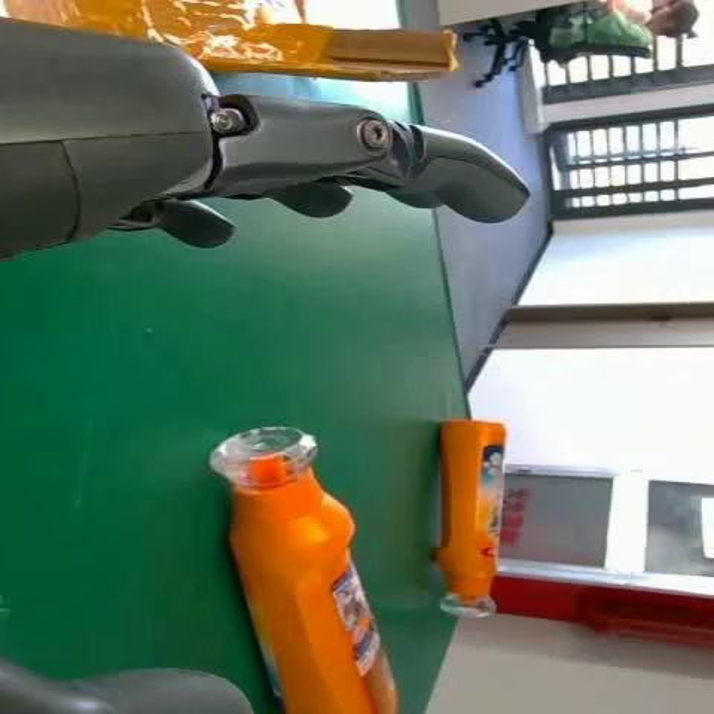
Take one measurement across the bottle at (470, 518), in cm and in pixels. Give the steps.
Physical size ≈ 5.8 cm
Edges: (442, 517), (498, 519)
Apparent size = sqrt((498 - 442)^2 + (519 - 517)^2) = 56 px
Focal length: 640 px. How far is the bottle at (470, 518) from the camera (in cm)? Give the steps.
Distance = focal length * physical size / apparent size = 640 * 5.8 / 56 = 66.3 cm
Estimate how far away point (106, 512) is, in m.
0.329
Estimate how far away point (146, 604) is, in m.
0.350
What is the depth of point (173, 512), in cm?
37.0
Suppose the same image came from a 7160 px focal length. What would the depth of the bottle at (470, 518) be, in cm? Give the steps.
Distance = focal length * physical size / apparent size = 7160 * 5.8 / 56 = 741.6 cm
